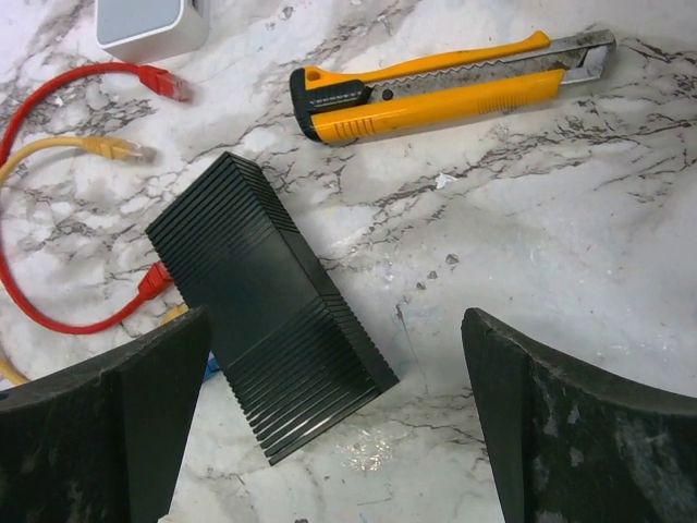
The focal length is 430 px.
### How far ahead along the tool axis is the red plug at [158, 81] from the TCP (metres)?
0.166

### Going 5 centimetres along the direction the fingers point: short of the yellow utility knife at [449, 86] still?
yep

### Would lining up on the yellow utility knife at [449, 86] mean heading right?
yep

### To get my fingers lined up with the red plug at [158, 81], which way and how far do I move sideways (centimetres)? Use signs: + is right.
-10.9

